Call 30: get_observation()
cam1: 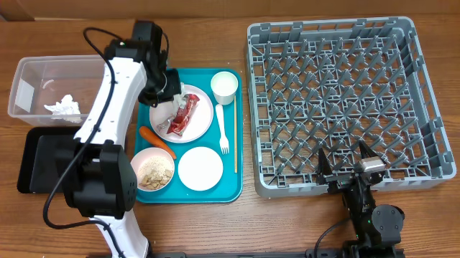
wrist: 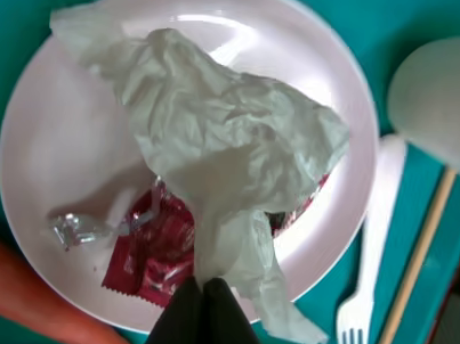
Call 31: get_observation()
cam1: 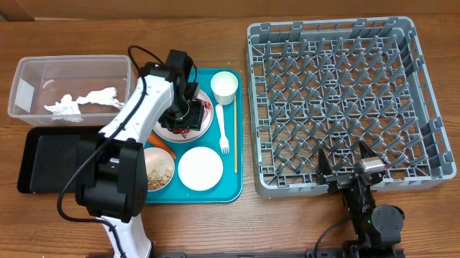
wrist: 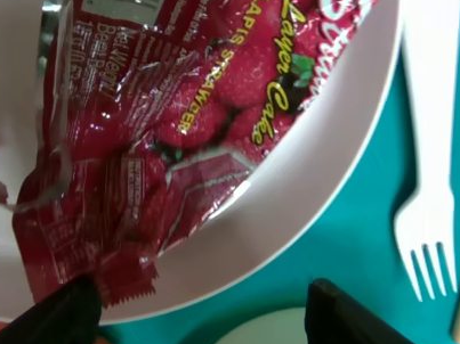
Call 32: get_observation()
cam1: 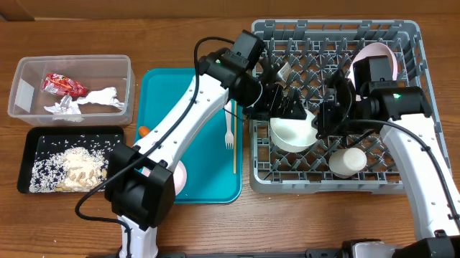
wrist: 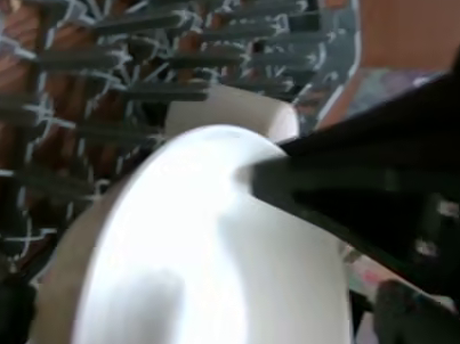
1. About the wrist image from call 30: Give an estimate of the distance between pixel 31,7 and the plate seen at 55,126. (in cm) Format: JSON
{"result_cm": 5.5}
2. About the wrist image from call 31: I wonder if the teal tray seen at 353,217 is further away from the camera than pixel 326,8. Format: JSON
{"result": true}
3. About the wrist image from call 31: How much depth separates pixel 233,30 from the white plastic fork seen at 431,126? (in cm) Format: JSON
{"result_cm": 4.7}
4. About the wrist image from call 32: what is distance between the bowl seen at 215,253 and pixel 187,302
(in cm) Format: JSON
{"result_cm": 2.2}
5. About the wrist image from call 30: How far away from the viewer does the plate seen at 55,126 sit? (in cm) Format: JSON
{"result_cm": 17.3}
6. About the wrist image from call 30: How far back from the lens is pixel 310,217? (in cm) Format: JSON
{"result_cm": 22.2}
